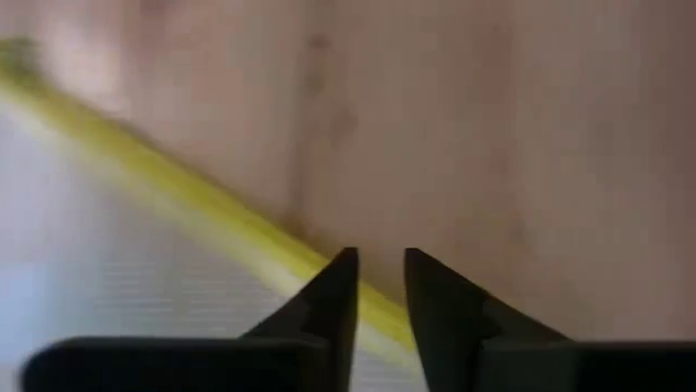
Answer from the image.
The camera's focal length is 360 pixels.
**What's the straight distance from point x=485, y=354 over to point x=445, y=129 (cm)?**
about 11.8 cm

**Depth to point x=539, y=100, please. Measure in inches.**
about 5.9 in

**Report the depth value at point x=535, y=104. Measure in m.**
about 0.149 m

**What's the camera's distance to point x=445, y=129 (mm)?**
about 157 mm

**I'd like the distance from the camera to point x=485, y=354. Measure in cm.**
about 5.4 cm

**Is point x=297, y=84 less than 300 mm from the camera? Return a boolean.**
true

